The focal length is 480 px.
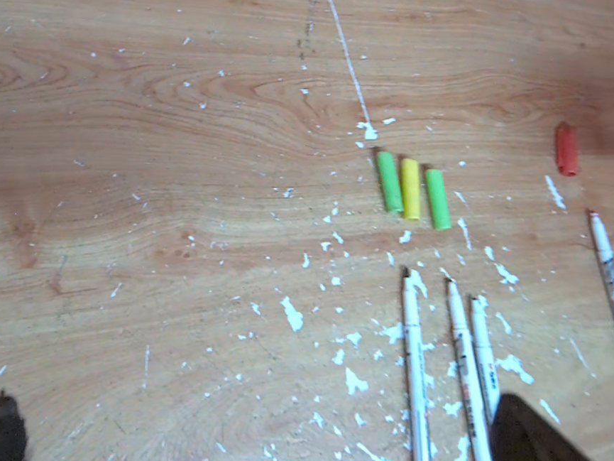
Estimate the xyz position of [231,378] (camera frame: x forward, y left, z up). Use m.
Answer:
(0.299, 0.047, -0.080)

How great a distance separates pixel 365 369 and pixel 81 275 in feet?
0.614

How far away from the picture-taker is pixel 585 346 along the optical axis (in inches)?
16.18

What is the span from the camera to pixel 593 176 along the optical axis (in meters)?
0.452

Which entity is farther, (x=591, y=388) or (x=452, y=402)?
(x=591, y=388)

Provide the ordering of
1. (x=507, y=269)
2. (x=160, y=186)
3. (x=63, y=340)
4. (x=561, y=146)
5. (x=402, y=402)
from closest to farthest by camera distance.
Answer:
(x=63, y=340)
(x=160, y=186)
(x=402, y=402)
(x=507, y=269)
(x=561, y=146)

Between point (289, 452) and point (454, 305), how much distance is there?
147mm

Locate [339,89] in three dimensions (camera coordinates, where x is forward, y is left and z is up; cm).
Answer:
(36.3, -2.4, 10.3)

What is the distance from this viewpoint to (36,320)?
0.852ft

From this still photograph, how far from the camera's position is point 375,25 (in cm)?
38.9

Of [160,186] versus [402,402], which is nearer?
[160,186]

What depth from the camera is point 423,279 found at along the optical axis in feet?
1.192

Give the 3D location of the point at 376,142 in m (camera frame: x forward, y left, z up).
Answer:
(0.368, -0.051, 0.065)

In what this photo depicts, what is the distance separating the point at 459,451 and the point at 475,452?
0.40 inches

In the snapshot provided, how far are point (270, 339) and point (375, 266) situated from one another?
8.9 cm

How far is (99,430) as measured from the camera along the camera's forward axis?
0.266 metres

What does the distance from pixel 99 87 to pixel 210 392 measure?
0.623 ft

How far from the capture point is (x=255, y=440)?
0.983ft

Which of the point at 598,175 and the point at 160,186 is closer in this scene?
the point at 160,186

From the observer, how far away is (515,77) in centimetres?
43.9

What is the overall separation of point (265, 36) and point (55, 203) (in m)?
0.186

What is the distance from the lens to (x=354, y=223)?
13.75 inches

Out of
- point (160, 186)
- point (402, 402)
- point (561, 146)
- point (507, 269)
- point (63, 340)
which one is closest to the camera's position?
point (63, 340)
